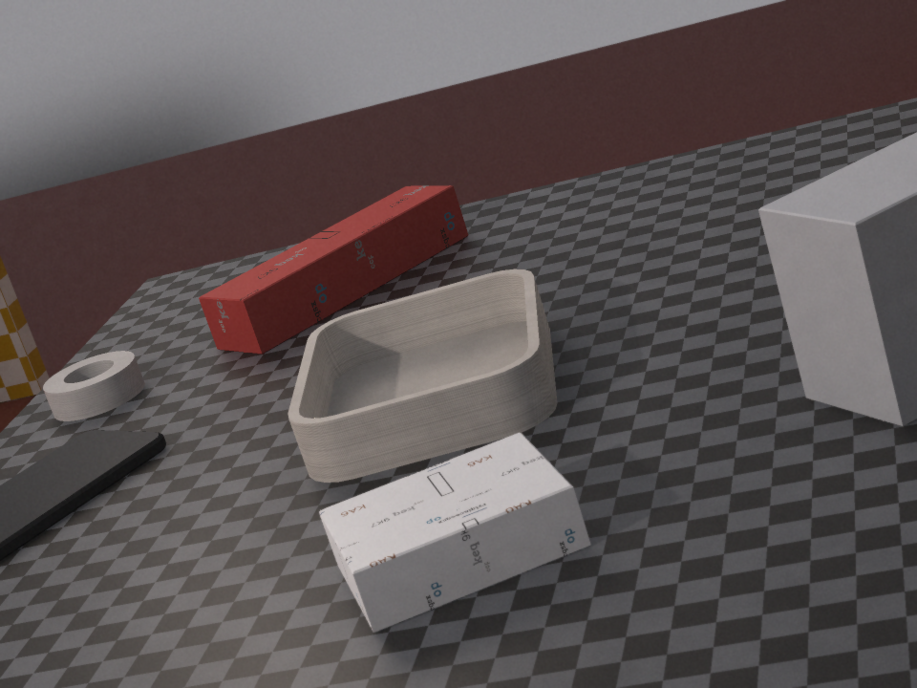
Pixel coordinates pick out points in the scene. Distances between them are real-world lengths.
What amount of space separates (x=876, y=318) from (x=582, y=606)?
0.563ft

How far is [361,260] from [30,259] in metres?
4.225

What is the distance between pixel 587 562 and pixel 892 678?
0.167m

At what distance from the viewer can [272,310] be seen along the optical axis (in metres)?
1.124

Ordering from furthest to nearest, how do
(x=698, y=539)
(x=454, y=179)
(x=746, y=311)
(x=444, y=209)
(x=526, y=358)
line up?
(x=454, y=179) → (x=444, y=209) → (x=746, y=311) → (x=526, y=358) → (x=698, y=539)

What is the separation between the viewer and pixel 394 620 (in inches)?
29.15

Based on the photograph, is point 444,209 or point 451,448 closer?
point 451,448

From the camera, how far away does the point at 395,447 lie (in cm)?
89.1

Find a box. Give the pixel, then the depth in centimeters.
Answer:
[332,268], 115.3 centimeters

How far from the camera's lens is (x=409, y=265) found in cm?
119.4

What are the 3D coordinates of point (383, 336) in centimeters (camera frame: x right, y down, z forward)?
(-4.2, -0.4, 103.6)

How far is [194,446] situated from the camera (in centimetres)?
100.6

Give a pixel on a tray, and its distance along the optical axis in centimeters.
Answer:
(418, 361), 101.7 centimeters

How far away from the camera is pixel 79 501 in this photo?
0.970m

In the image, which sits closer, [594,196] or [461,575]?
[461,575]

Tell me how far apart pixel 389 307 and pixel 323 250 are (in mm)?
142

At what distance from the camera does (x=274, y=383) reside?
1.064 m

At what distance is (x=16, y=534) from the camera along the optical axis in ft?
3.085

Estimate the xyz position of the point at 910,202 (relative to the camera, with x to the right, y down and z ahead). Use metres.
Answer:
(0.184, -0.058, 0.753)
